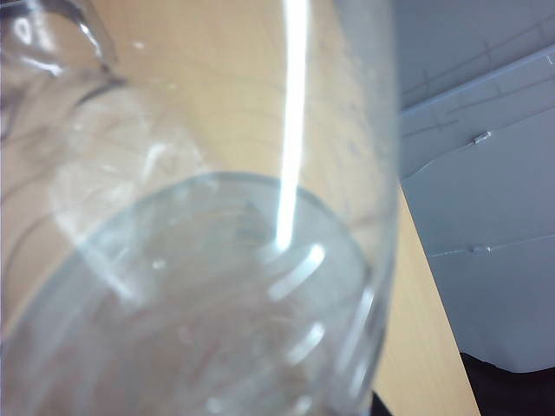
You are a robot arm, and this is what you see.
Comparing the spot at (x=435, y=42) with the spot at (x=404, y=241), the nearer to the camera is the spot at (x=404, y=241).
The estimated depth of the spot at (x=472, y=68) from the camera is 1.44 m.
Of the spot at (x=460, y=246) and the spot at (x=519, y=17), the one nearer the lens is the spot at (x=519, y=17).
